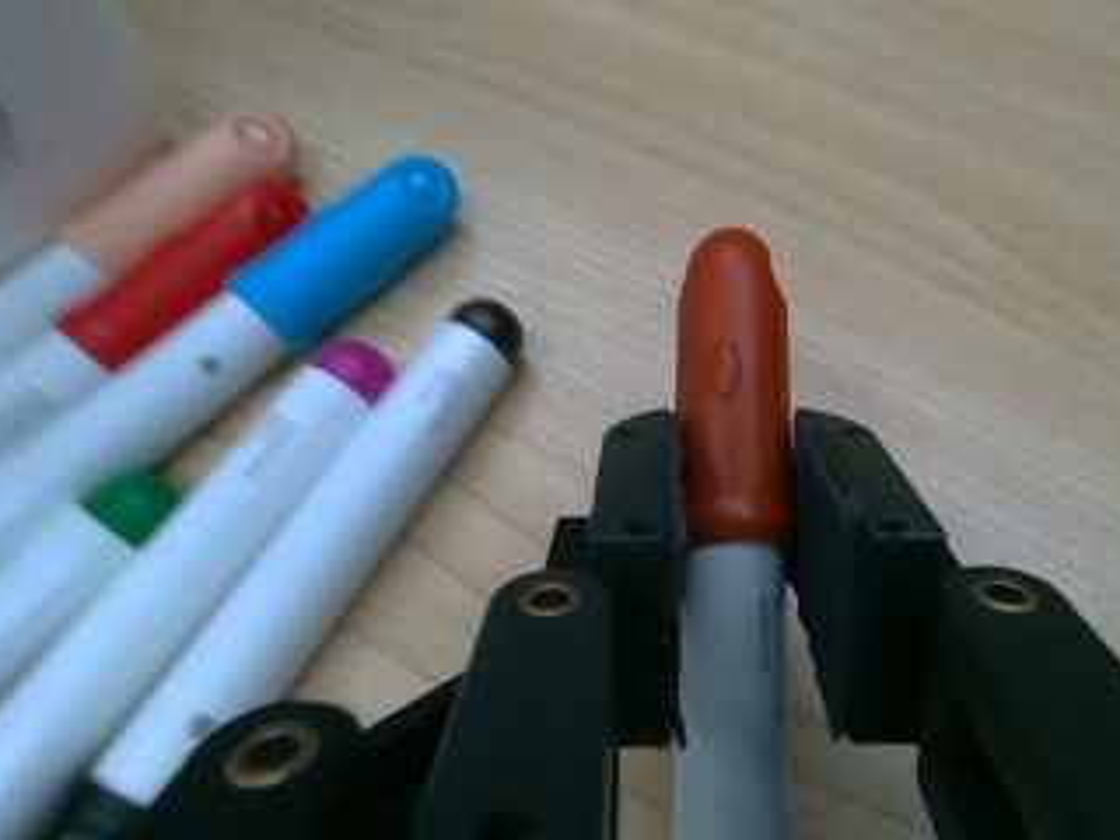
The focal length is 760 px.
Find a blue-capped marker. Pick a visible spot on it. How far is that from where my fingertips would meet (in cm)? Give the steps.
Where the fingertips would meet: at (731, 464), depth ~ 11.2 cm
Blue-capped marker: at (334, 264), depth ~ 13.8 cm
Forward = object depth - fingertip depth = 13.8 - 11.2 = 2.6 cm
Right of the fingertips ~ -7.0 cm
Down from the fingertips ~ -3.5 cm
Straight-line distance = sqrt(forward**2 + right**2 + down**2) = sqrt(2.6**2 + (-7.0)**2 + (-3.5)**2) = 8.2 cm
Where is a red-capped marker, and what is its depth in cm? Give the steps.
Pixel: (106, 327)
Edges: (81, 303), (124, 359)
Size in the image = sqrt((124 - 81)**2 + (359 - 303)**2) = 71 px
Real size ~ 1.3 cm
Distance from the camera = focal length * real size / size in the image = 760 * 1.3 / 71 = 13.9 cm
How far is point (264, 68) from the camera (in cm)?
18.3
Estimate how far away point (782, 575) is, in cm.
9.2
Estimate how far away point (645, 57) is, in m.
0.187
